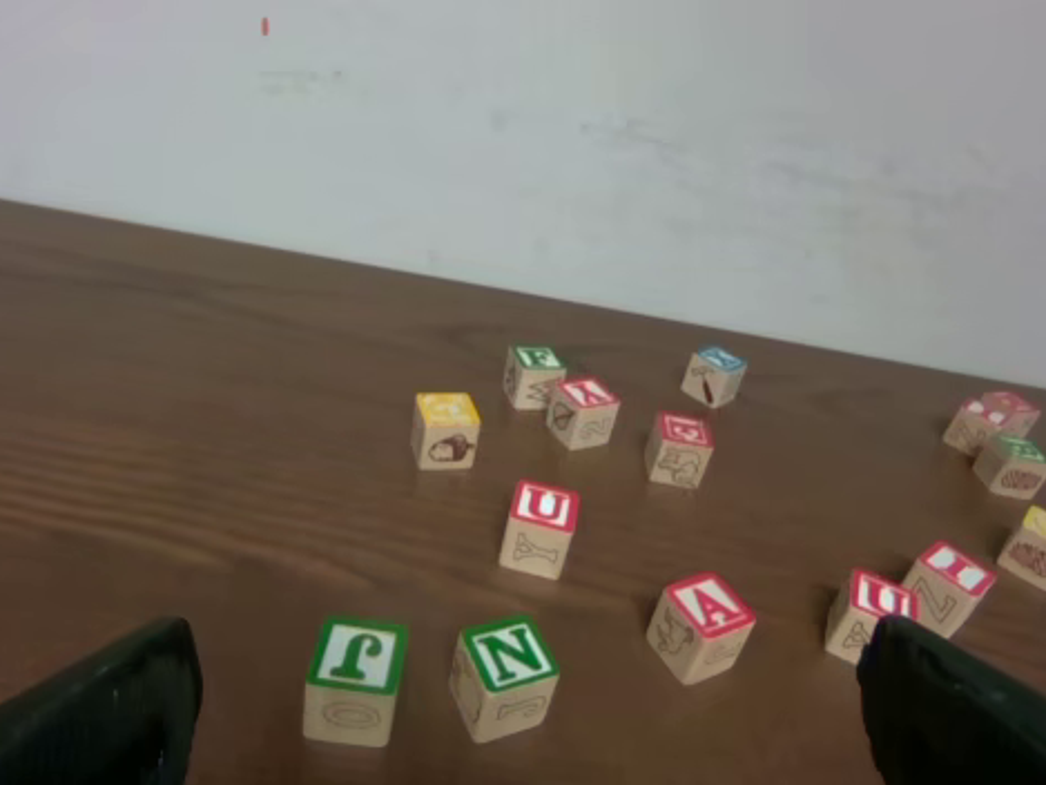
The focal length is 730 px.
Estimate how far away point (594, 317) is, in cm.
60.0
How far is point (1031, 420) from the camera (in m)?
0.536
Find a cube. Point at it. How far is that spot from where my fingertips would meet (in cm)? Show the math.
Where the fingertips would meet: at (516, 658), depth: about 9.5 cm
Cube: at (353, 679), depth: about 24.0 cm
Ahead = object depth - fingertip depth = 24.0 - 9.5 = 14.5 cm
Right of the fingertips: about -5.6 cm
Down from the fingertips: about 5.8 cm
Straight-line distance = sqrt(ahead^2 + right^2 + down^2) = sqrt(14.5^2 + (-5.6)^2 + 5.8^2) = 16.6 cm
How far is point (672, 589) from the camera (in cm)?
30.5
